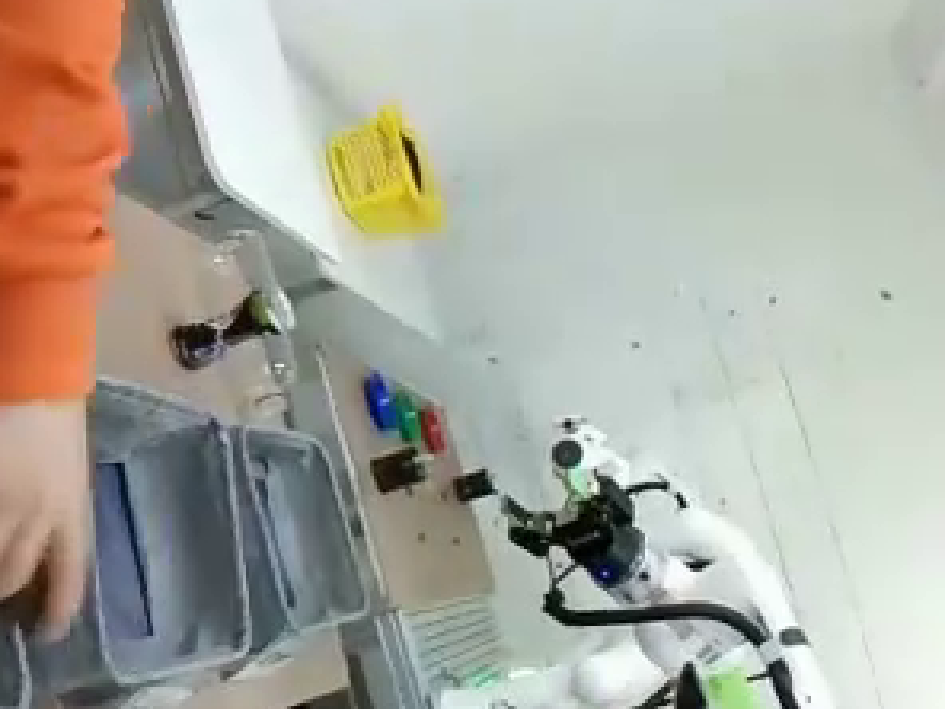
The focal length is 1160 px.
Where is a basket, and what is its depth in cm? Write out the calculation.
Pixel: (381, 174)
Edge pixels: (363, 126), (403, 234)
Apparent size = √((403 − 363)² + (234 − 126)²) = 115 px
Physical size ≈ 28.8 cm
Distance from the camera = focal length × physical size / apparent size = 1160 × 28.8 / 115 = 290.5 cm
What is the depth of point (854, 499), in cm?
352.2
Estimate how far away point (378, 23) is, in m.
2.827
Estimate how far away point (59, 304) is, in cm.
54.3
